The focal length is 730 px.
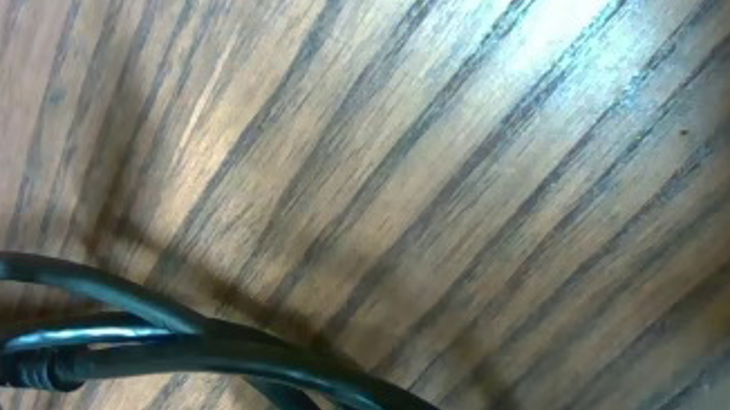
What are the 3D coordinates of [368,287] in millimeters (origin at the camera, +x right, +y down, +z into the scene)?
(1, 12, 105)

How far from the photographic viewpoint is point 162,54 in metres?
0.108

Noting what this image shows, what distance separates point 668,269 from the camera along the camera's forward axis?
0.277ft

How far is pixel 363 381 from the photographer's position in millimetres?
105

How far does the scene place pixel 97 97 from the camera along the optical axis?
0.380 feet

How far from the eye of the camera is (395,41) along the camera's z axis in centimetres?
9.2

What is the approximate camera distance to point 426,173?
0.313 feet

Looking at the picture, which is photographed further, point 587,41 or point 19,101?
point 19,101

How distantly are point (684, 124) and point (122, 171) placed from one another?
82mm

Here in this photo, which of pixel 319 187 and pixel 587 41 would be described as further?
pixel 319 187

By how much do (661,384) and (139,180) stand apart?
82mm

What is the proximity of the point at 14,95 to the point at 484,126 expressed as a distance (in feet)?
0.247

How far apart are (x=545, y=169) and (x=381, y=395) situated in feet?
0.134

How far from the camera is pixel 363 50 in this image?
94mm

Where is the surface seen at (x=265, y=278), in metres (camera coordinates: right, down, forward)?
(-0.014, 0.011, 0.113)

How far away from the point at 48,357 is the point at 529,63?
8.9cm

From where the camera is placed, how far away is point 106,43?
112mm

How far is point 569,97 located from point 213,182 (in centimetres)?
5.4

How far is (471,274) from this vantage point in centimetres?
9.7

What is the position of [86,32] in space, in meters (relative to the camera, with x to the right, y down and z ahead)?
(-0.038, -0.024, 0.113)

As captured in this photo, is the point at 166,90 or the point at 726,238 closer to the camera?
the point at 726,238
